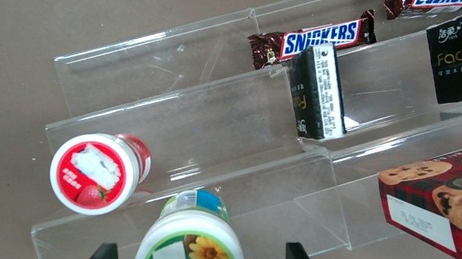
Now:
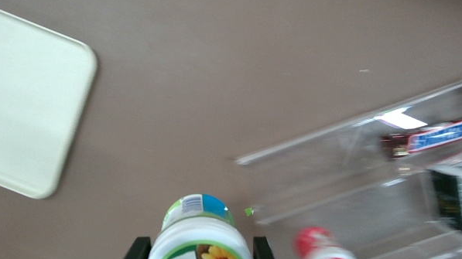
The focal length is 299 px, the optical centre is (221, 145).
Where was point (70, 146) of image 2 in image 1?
out of view
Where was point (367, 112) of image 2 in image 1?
[238, 11]
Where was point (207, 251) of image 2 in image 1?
moved
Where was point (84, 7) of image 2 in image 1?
out of view
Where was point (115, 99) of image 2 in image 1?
out of view
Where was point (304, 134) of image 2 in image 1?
[156, 33]
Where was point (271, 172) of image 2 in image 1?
[110, 81]
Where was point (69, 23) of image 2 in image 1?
out of view
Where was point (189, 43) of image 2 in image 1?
out of view
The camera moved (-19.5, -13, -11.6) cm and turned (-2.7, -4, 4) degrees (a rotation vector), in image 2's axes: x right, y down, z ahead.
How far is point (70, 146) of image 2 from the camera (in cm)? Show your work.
In image 1: out of view, so can't triangulate
Estimated depth ≈ 48.5 cm
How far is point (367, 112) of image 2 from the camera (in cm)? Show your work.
In image 1: (238, 11)
Lens distortion: small
Without the rotation = (238, 11) rotated by (2.7, 4, -4) degrees = (249, -9)
Parallax in y = -9 - 112 = -121 px
Pixels from centre = -9 - 145 = -154 px
Depth = (focal length · move down - pixels from centre · move ahead) / parallax = (299 · (-13) - (-154) · (-11.6)) / (-121) = (-3887 - 1786.4) / (-121) = -5673.4 / (-121) = 46.9 cm
